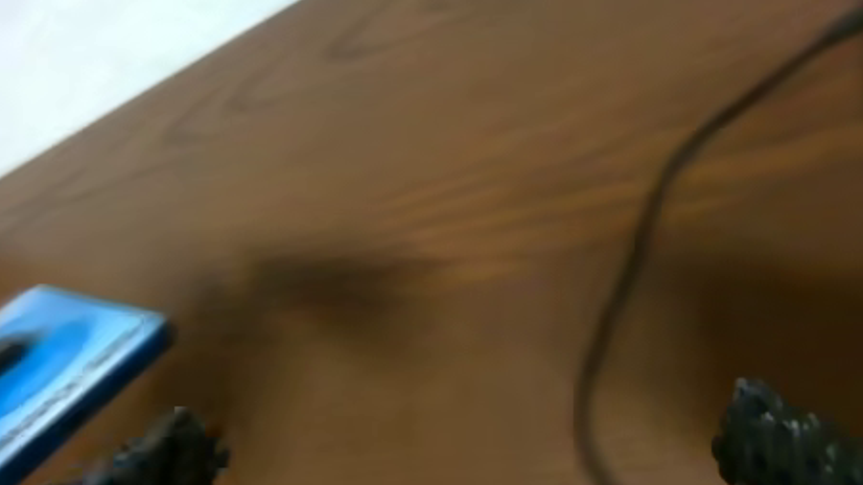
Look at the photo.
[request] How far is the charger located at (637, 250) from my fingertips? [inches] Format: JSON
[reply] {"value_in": 8.3}
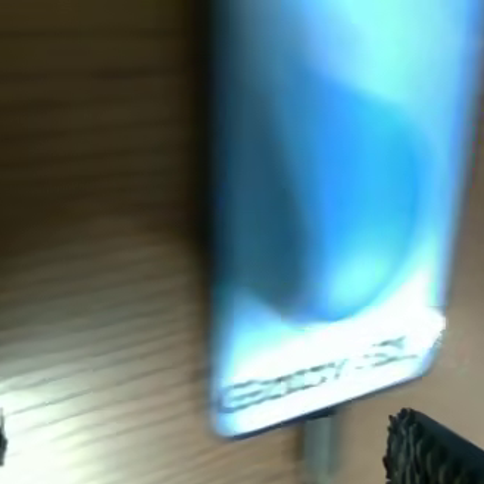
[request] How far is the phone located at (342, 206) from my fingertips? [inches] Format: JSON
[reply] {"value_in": 2.4}
